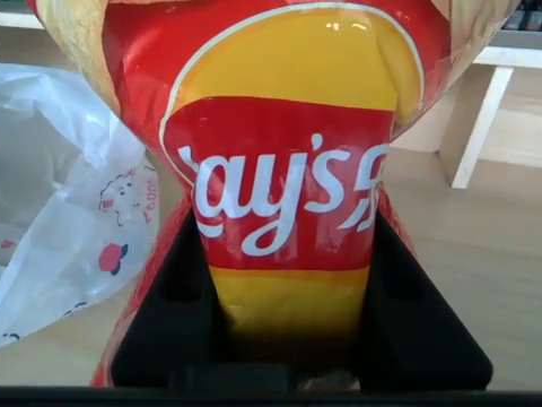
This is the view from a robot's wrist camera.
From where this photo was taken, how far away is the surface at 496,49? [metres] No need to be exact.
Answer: I'd estimate 0.41 metres.
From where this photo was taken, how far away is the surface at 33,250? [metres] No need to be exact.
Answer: I'd estimate 0.26 metres.
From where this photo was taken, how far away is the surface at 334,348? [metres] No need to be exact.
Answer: I'd estimate 0.08 metres.
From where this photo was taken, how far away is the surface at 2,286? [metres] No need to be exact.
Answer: I'd estimate 0.25 metres.
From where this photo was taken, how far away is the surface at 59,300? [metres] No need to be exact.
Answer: I'd estimate 0.28 metres.
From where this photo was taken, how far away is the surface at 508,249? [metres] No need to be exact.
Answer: I'd estimate 0.39 metres.
